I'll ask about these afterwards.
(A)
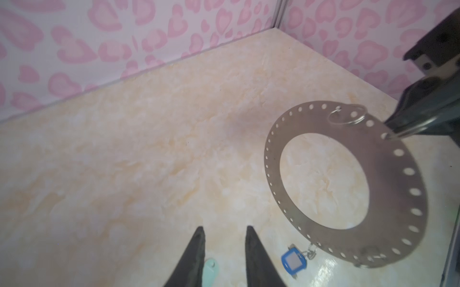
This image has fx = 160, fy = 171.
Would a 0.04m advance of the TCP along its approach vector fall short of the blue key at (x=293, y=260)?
Yes.
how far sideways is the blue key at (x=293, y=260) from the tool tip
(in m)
0.109m right.
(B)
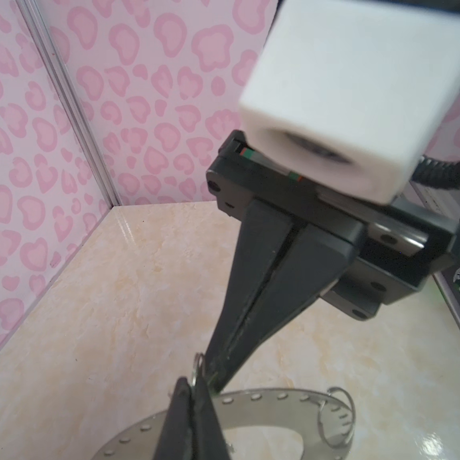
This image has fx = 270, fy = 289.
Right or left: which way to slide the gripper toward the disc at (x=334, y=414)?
Right.
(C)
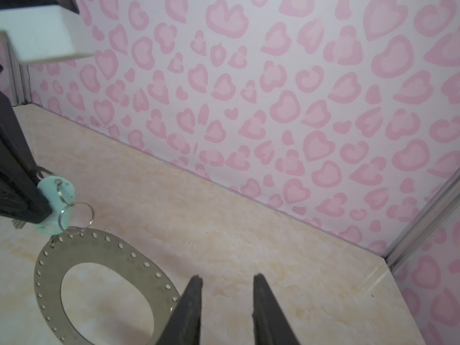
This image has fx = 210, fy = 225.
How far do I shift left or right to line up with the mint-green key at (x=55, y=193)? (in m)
0.120m left.
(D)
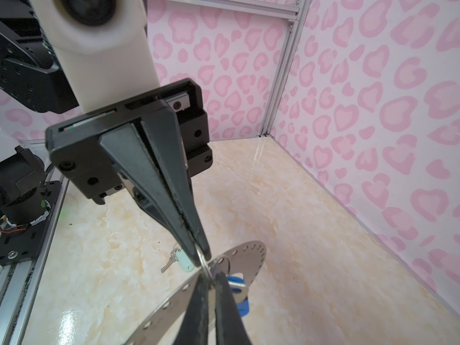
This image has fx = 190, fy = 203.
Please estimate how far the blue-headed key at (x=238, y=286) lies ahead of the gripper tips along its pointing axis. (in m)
0.016m.
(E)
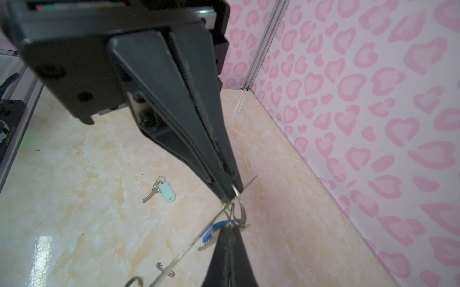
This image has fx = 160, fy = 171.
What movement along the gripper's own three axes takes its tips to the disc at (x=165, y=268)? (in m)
0.105m left; 0.203m down; 0.089m forward.
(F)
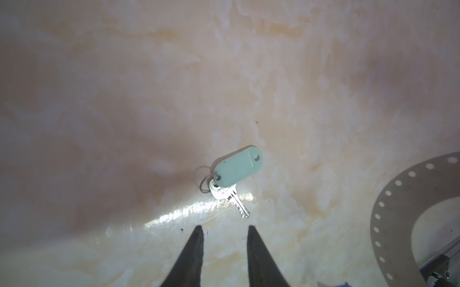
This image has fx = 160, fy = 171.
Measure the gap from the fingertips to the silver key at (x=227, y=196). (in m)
0.047m.
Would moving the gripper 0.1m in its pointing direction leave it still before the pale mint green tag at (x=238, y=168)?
No.
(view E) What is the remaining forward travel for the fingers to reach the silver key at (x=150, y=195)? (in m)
0.188m.
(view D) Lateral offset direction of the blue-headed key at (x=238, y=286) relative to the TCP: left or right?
Right.
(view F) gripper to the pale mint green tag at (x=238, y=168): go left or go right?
Right.
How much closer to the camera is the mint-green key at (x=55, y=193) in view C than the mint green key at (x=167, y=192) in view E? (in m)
0.200m.
